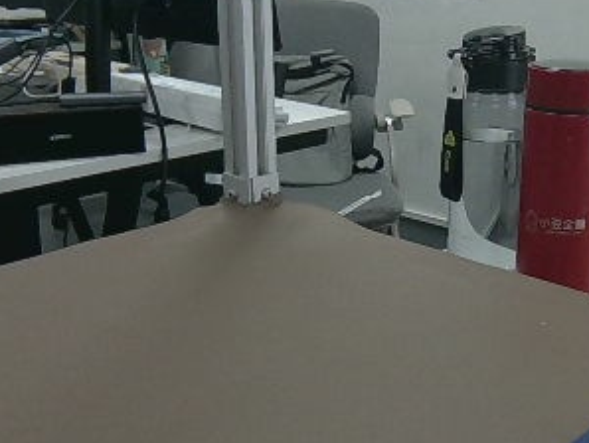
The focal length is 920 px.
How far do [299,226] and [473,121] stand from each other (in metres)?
0.178

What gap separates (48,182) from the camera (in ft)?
4.253

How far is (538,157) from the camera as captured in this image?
0.640 metres

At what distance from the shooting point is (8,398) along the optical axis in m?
0.463

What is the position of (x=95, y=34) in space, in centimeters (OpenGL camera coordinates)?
(-31.3, 29.8, -152.7)

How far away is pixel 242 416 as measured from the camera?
0.434 m

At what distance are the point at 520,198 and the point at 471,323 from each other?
181 mm

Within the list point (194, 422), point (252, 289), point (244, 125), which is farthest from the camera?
point (244, 125)

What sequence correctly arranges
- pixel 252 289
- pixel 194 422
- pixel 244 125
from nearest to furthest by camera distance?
pixel 194 422 → pixel 252 289 → pixel 244 125

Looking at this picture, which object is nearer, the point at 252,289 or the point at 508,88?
the point at 252,289

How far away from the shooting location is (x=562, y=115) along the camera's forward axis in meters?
0.621

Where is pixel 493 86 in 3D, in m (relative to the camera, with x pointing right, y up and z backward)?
(0.163, 0.112, -0.742)

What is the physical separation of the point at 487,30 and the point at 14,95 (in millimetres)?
912

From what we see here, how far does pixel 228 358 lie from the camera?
0.491 metres

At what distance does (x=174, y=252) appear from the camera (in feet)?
2.130

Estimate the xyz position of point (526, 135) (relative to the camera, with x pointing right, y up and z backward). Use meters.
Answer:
(0.168, 0.063, -0.652)

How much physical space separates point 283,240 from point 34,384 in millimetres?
237

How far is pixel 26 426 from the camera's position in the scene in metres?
0.435

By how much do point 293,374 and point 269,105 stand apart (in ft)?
1.002

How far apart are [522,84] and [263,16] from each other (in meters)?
0.217

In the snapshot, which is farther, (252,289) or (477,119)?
(477,119)

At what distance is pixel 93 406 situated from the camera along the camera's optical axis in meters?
0.450
